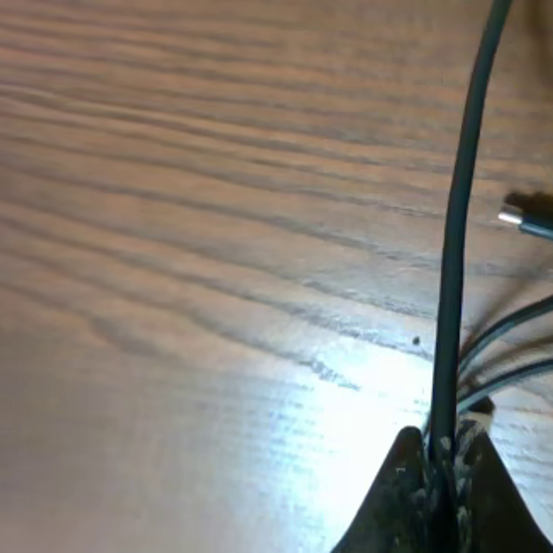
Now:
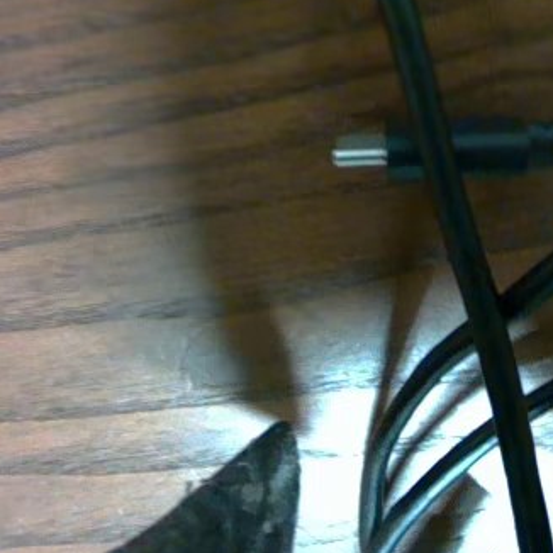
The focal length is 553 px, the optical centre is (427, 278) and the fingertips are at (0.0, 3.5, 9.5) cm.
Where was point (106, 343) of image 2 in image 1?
[355, 259]
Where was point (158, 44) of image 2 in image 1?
[447, 141]
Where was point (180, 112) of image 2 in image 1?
[442, 170]
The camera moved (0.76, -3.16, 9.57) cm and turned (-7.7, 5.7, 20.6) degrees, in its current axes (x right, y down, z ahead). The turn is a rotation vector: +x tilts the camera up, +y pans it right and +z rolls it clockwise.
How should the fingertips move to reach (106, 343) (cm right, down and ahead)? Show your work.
Match in image 1: (355, 259)
Lens distortion: small
With the camera's turn undone = (355, 259) rotated by (7.7, -5.7, -20.6) degrees = (283, 222)
Disparity in x = 283 - 106 = 177 px
Pixels from centre = 283 - 427 = -144 px
Depth = (focal length · move right - pixels from centre · move ahead) / disparity = (553 · 0.76 - (-144) · 9.57) / 177 = (420.28 - (-1378.08)) / 177 = 1798.36 / 177 = 10.2 cm
Right of the camera = (x - centre x) · depth / focal length = (106 - 427) · 10.2 / 553 = -5.9 cm
Down from the camera = (y - centre y) · depth / focal length = (343 - 278) · 10.2 / 553 = 1.2 cm
Offset = (right, down, depth) - fingertips = (-5.9, 1.2, 10.2) - (0.0, 3.5, 9.5) = (-5.9, -2.3, 0.7) cm
Between the fingers? no
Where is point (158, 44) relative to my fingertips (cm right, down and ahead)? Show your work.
Match in image 1: (447, 141)
Lens distortion: small
With the camera's turn undone = (447, 141) rotated by (7.7, -5.7, -20.6) degrees = (327, 71)
Disparity in x = 327 - 158 = 169 px
Pixels from centre = 327 - 427 = -100 px
Depth = (focal length · move right - pixels from centre · move ahead) / disparity = (553 · 0.76 - (-100) · 9.57) / 169 = (420.28 - (-957)) / 169 = 1377.28 / 169 = 8.1 cm
Right of the camera = (x - centre x) · depth / focal length = (158 - 427) · 8.1 / 553 = -3.9 cm
Down from the camera = (y - centre y) · depth / focal length = (44 - 278) · 8.1 / 553 = -3.4 cm
Offset = (right, down, depth) - fingertips = (-3.9, -3.4, 8.1) - (0.0, 3.5, 9.5) = (-3.9, -6.9, -1.4) cm
Between the fingers? no
